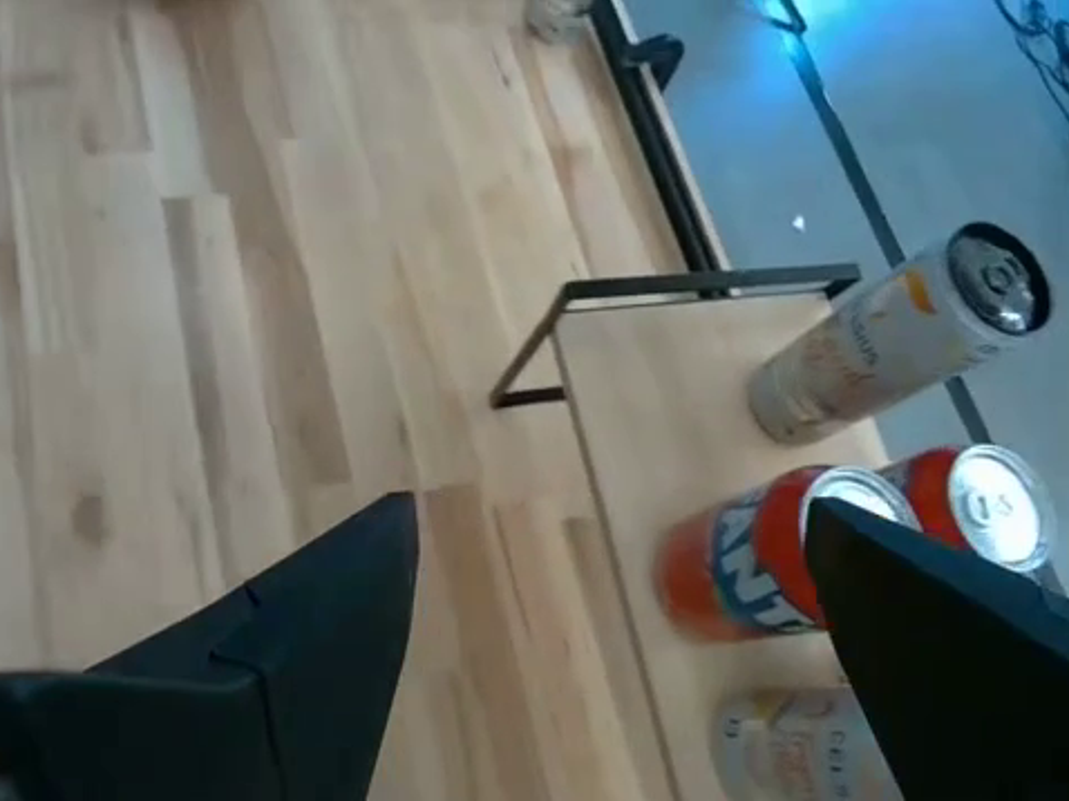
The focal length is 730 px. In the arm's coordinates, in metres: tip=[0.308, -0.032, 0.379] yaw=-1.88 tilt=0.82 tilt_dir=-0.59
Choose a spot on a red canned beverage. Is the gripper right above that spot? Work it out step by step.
Red canned beverage: at (973, 488)
Spot straight below the gripper: (397, 671)
Gap right in the image ≈ 0.208 m
Gap up in the image ≈ 0.063 m
Image right, in the arm's axes = (cos(yaw), sin(yaw)) = (cos(-1.88), sin(-1.88)) = (-0.304, -0.953)
Image up, in the arm's axes = (-sin(yaw), cos(yaw)) = (0.953, -0.304)
Move = gap right * image right + gap up * image up = 0.208 * (-0.304, -0.953) + 0.063 * (0.953, -0.304) = (-0.003, -0.217) m
Target = tip + move = (0.308, -0.032) + (-0.003, -0.217) = (0.305, -0.249) m
Distance to move = sqrt((-0.003)^2 + (-0.217)^2) = 0.217 m
Lined up (within 0.02 m)? 0.217 >= 0.02, so no
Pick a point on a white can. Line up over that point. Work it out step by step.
White can: at (795, 743)
Spot straight below the gripper: (397, 671)
Gap right in the image ≈ 0.143 m
Gap up in the image ≈ -0.035 m
Image right, in the arm's axes = (cos(yaw), sin(yaw)) = (cos(-1.88), sin(-1.88)) = (-0.304, -0.953)
Image up, in the arm's axes = (-sin(yaw), cos(yaw)) = (0.953, -0.304)
Move = gap right * image right + gap up * image up = 0.143 * (-0.304, -0.953) + (-0.035) * (0.953, -0.304) = (-0.077, -0.126) m
Target = tip + move = (0.308, -0.032) + (-0.077, -0.126) = (0.231, -0.158) m
Distance to move = sqrt((-0.077)^2 + (-0.126)^2) = 0.148 m
Lined up already (within 0.02 m)? 0.148 >= 0.02, so no
